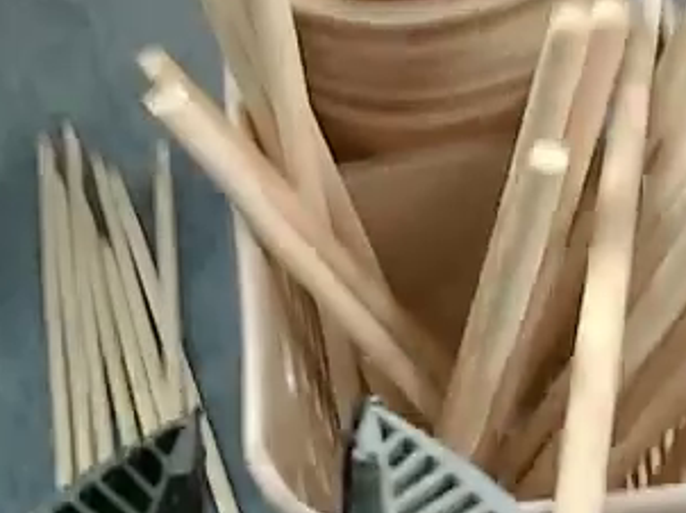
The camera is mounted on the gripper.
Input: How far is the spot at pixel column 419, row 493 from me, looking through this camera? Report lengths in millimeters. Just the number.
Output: 111
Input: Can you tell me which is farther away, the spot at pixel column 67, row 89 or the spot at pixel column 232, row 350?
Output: spot at pixel column 67, row 89
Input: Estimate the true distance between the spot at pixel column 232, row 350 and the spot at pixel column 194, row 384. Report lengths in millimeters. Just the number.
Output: 16
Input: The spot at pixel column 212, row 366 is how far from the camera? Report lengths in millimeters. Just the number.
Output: 325
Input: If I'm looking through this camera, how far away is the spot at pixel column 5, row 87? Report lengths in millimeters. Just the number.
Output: 397
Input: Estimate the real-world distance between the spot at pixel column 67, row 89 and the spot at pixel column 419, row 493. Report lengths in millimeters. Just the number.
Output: 319
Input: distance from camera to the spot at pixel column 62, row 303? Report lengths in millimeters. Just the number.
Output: 343
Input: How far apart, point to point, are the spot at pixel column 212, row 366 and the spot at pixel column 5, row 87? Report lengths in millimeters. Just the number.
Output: 154
